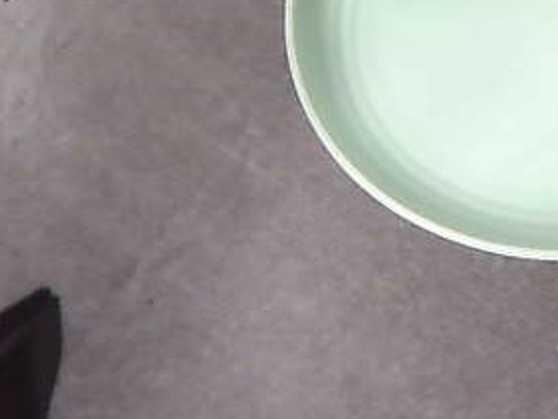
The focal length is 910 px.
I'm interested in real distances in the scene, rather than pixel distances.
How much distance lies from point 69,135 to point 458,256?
17.2cm

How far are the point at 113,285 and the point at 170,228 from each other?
30mm

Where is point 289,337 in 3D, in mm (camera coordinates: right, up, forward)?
(4, -46, 335)

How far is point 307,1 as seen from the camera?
35.2 cm

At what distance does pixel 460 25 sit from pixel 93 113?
0.519 ft

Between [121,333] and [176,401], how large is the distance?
3.5cm

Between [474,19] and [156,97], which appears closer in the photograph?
[474,19]

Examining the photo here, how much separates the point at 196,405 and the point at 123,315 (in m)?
0.05

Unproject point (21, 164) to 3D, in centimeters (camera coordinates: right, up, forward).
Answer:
(-10.9, 2.0, 39.2)

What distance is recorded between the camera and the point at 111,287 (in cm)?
36.3

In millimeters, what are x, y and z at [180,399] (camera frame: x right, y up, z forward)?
(-35, -68, 342)

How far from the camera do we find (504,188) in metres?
0.32

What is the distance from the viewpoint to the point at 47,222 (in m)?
0.38

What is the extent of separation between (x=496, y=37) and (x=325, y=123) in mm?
75

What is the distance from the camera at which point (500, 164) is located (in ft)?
1.06

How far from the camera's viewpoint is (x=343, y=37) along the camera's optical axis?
352 mm

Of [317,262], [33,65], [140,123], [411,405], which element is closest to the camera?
[411,405]

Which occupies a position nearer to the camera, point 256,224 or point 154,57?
point 256,224

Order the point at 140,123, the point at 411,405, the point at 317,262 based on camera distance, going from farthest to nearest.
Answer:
1. the point at 140,123
2. the point at 317,262
3. the point at 411,405

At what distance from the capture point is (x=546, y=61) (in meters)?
0.33

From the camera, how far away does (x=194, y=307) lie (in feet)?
1.15

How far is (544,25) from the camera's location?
0.33 meters
